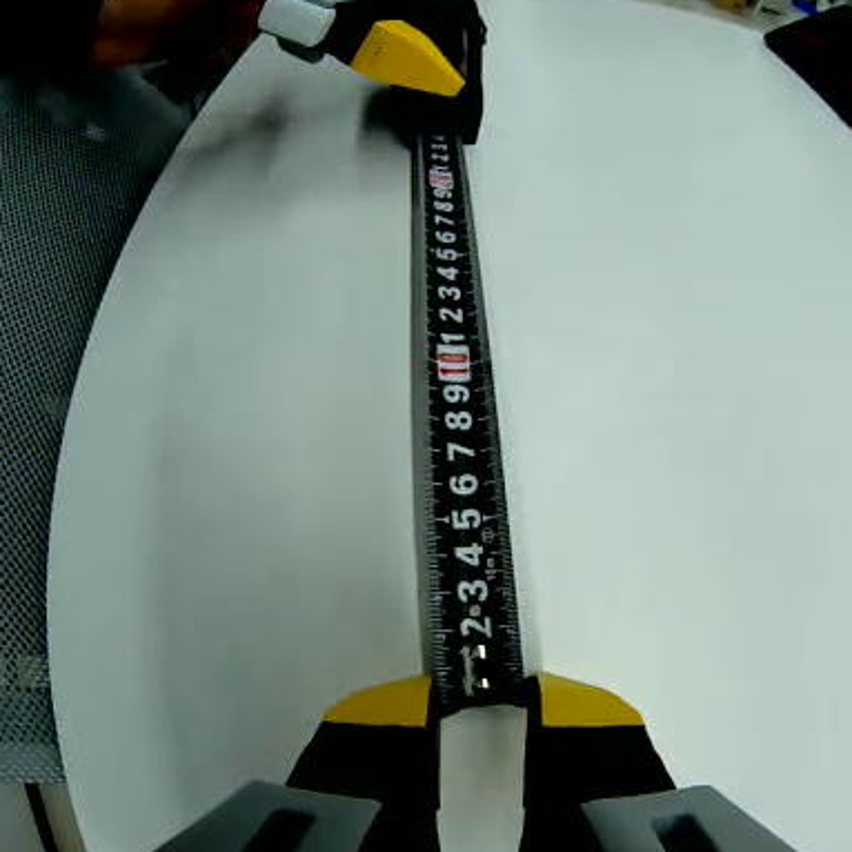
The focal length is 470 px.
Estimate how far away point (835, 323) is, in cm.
16.7
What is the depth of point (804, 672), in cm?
12.1
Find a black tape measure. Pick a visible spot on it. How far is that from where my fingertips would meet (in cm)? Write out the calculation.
Where the fingertips would meet: pixel (496, 658), depth: about 12.5 cm
Black tape measure: pixel (474, 644), depth: about 11.0 cm
Ahead = object depth - fingertip depth = 11.0 - 12.5 = -1.5 cm
Right of the fingertips: about -0.6 cm
Down from the fingertips: about -1.2 cm
Distance = sqrt(ahead^2 + right^2 + down^2) = sqrt((-1.5)^2 + (-0.6)^2 + (-1.2)^2) = 2.0 cm
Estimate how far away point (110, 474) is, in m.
0.144
